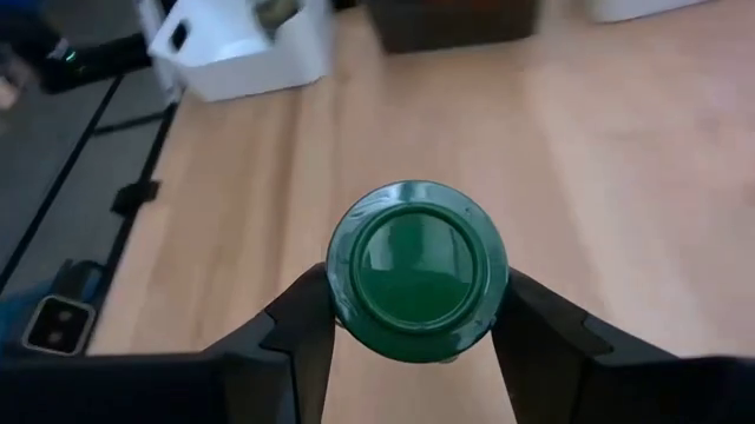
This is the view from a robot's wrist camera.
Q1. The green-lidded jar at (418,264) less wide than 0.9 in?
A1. no

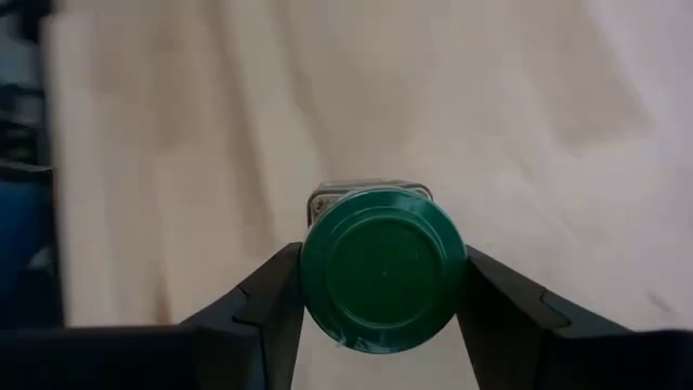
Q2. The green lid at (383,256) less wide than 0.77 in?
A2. no

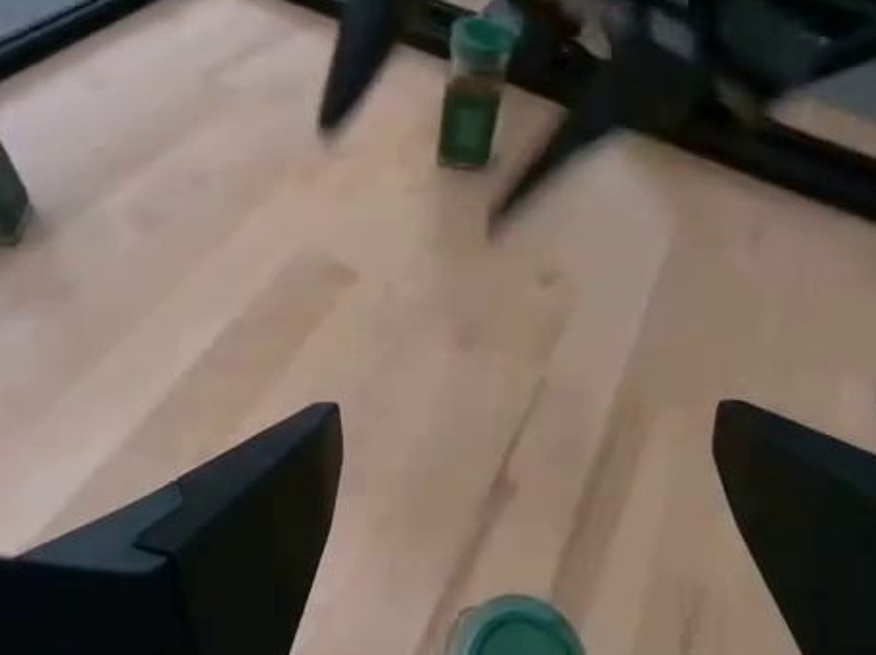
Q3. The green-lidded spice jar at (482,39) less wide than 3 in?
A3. yes

